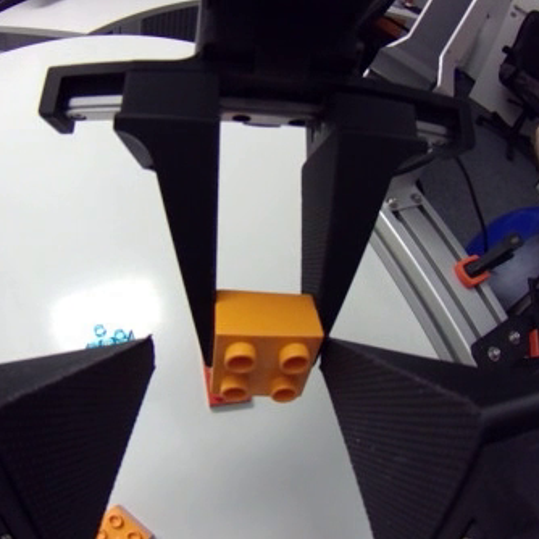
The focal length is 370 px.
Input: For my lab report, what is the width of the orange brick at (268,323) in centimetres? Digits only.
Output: 3.0
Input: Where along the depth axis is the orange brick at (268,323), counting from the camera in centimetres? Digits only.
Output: 10.3
